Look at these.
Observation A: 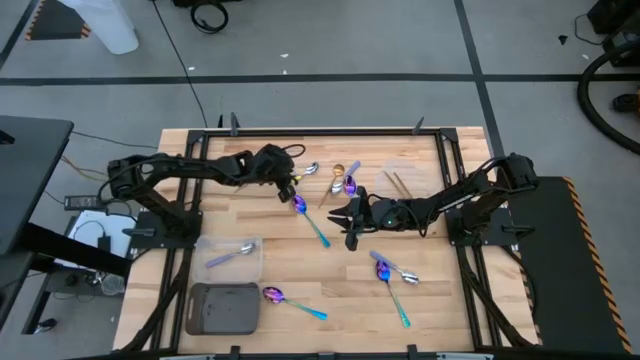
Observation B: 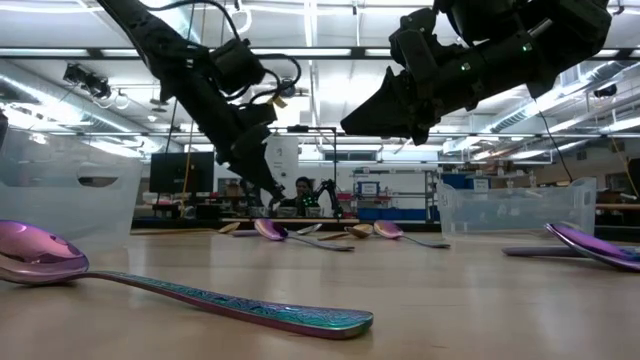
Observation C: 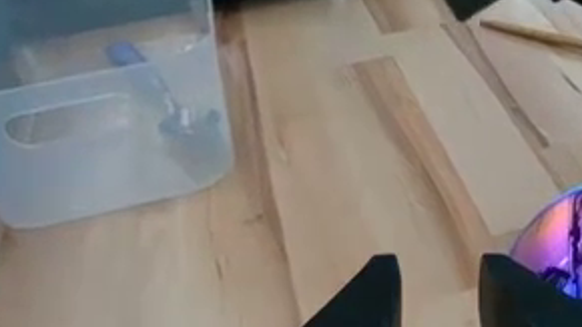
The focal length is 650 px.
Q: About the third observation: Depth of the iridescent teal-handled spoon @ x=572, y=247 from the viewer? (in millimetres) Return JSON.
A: {"answer_mm": 243}
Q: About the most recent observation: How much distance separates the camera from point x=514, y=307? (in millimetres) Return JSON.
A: {"answer_mm": 87}
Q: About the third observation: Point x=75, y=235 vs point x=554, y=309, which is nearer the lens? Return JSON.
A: {"answer": "point x=554, y=309"}
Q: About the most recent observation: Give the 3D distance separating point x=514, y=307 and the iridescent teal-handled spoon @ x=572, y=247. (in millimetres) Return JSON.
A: {"answer_mm": 176}
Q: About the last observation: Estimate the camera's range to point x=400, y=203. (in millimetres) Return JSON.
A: {"answer_mm": 321}
